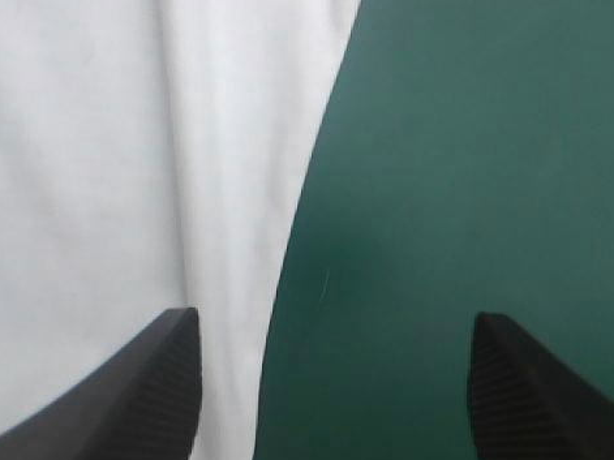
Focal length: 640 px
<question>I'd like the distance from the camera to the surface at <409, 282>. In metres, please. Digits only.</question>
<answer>0.239</answer>
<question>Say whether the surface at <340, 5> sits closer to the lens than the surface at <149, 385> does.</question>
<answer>no</answer>
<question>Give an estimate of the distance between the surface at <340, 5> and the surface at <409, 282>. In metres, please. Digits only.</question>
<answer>0.104</answer>
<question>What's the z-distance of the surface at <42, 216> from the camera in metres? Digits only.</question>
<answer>0.229</answer>
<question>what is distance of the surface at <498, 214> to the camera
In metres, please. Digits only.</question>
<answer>0.239</answer>
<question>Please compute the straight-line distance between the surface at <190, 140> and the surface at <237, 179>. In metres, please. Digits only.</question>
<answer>0.021</answer>
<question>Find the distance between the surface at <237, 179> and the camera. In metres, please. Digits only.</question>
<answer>0.230</answer>
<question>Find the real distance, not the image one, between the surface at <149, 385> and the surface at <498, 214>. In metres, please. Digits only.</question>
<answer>0.175</answer>
